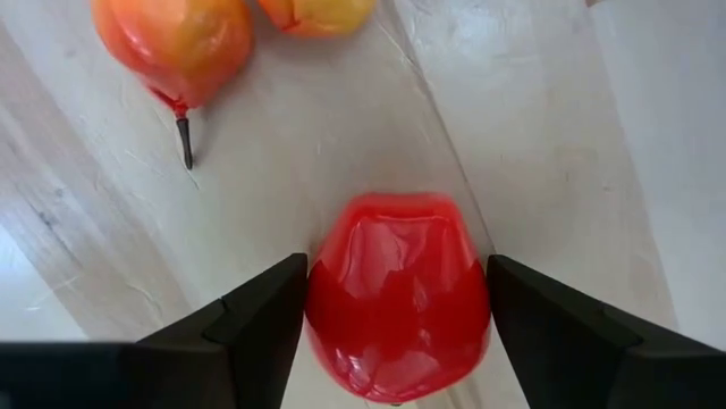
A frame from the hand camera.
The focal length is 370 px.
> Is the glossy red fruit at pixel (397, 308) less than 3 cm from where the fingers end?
yep
